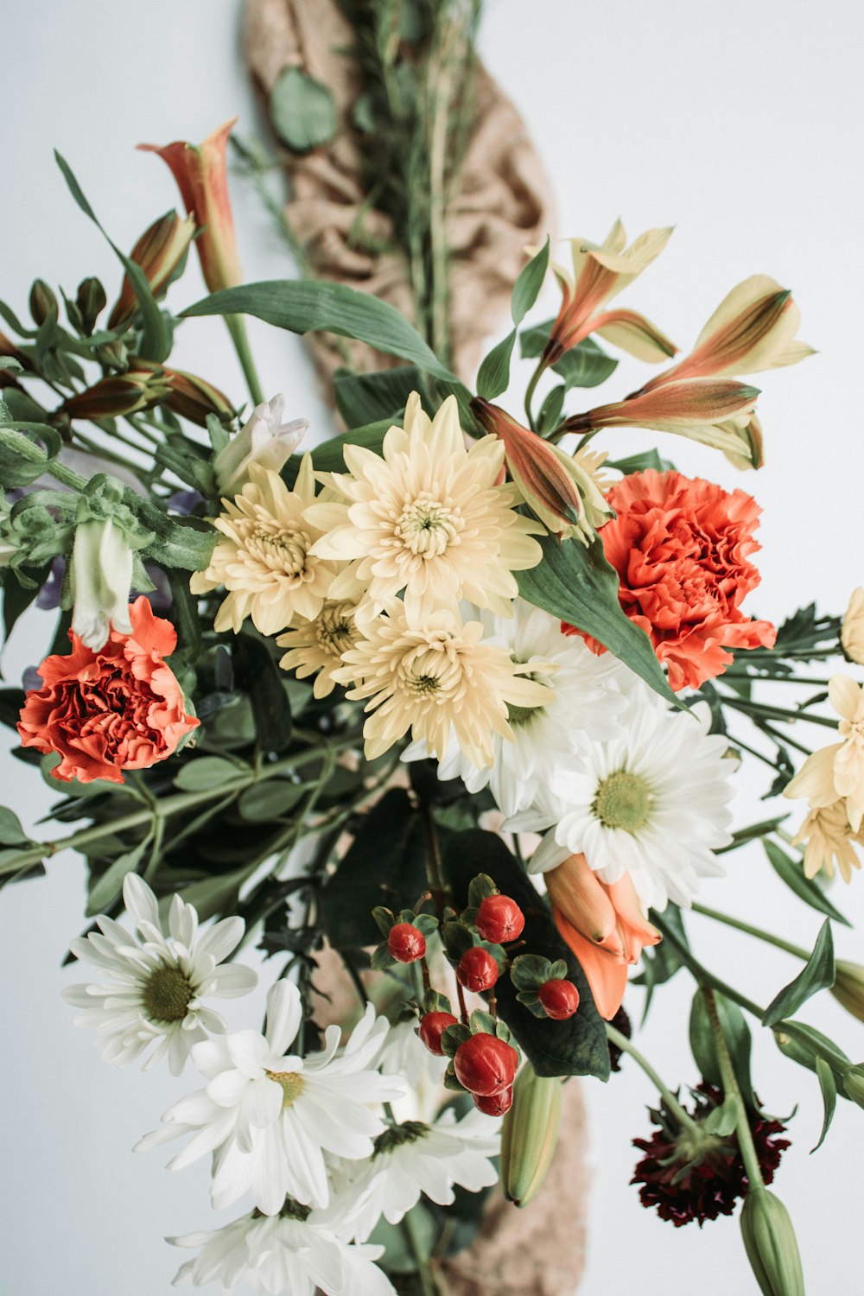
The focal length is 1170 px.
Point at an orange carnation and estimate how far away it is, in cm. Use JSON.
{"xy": [685, 569], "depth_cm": 33.6}
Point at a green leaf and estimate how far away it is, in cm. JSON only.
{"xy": [326, 315], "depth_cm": 36.0}
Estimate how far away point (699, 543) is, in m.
0.34
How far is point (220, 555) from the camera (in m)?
0.35
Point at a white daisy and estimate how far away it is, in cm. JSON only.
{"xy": [280, 1108], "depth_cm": 36.3}
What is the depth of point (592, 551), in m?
0.34
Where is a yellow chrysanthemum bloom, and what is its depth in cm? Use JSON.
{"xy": [428, 520], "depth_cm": 33.2}
